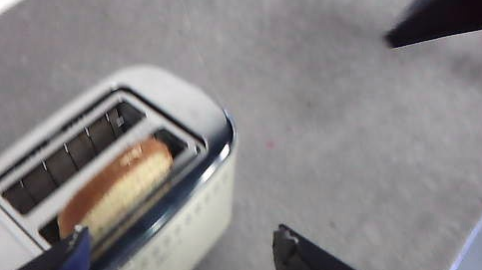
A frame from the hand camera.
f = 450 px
[request] What direction, left or right, puts the gripper in line with the toaster?
[A] left [B] right
[reply] A
[request] Moving forward 4 inches along where it's aimed, does the hand stay short of the toaster?
[A] No [B] Yes
[reply] B
[request] Sideways distance, fingertips to the slice?
[A] 2.0 inches to the right [B] 2.0 inches to the left
[reply] B
[request] Along the approach direction, how far must the gripper still advance to reach the slice?
[A] 7.6 inches [B] 3.8 inches [C] 1.9 inches
[reply] A
